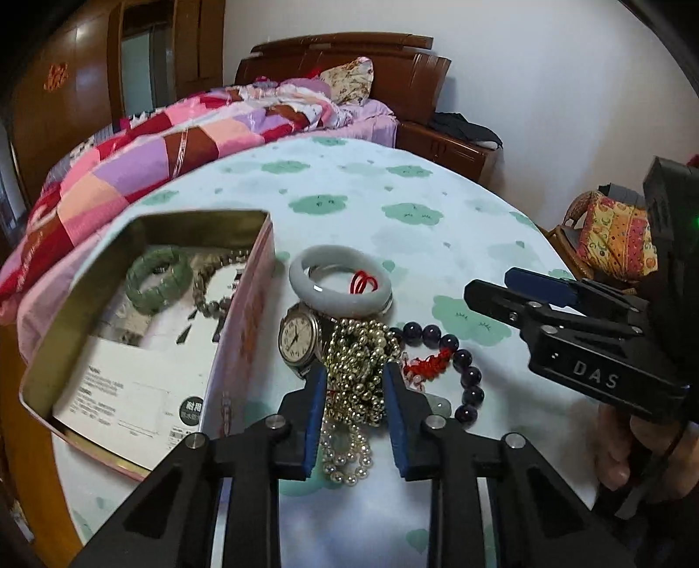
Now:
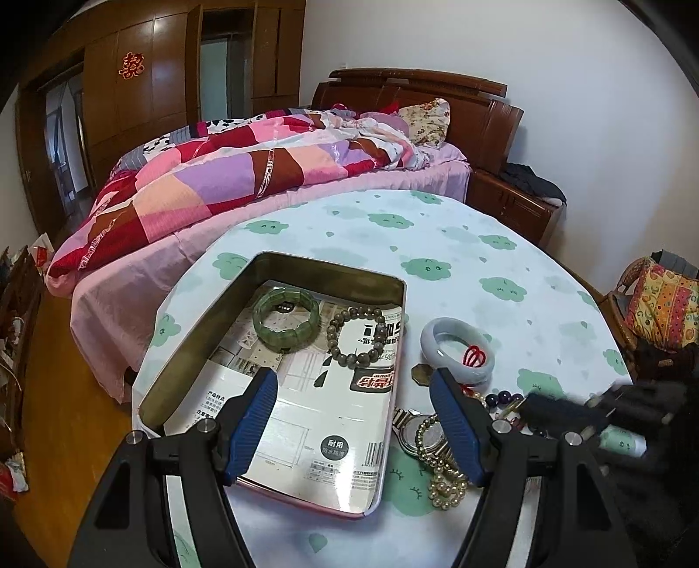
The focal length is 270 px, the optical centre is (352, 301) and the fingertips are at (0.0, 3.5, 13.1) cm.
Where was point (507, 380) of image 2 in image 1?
[418, 310]
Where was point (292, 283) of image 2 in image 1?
[172, 243]
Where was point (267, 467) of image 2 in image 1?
[131, 438]
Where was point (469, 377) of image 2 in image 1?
[347, 307]
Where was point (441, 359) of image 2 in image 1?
[314, 292]
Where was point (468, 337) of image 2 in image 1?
[358, 264]
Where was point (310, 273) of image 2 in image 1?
[188, 229]
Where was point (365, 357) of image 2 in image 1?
[227, 303]
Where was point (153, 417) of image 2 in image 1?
[43, 401]
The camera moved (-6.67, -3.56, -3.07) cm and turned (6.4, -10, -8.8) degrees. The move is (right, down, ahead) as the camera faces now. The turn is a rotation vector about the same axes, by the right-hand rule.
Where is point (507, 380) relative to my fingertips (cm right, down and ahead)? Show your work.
Same point in image 1: (418, 310)
Lens distortion: too large to triangulate
Depth by eye ≈ 21.6 cm
Right of the camera ≈ 14.7 cm
Down from the camera ≈ 7.5 cm
Offset = (right, down, depth) - fingertips = (14.7, 7.5, 21.6) - (0.0, 3.5, 13.1) = (14.7, 4.0, 8.5) cm
Is that point where the fingertips would close? no
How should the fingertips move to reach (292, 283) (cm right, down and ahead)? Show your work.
Same point in image 1: (172, 243)
Lens distortion: too large to triangulate
Depth by eye ≈ 27.5 cm
Right of the camera = (x - centre x) * depth / focal length = (292 - 352) * 27.5 / 270 = -6.1 cm
Down from the camera = (y - centre y) * depth / focal length = (283 - 301) * 27.5 / 270 = -1.8 cm
Offset = (right, down, depth) - fingertips = (-6.1, -1.8, 27.5) - (0.0, 3.5, 13.1) = (-6.1, -5.3, 14.4) cm
Is that point where the fingertips would close? no
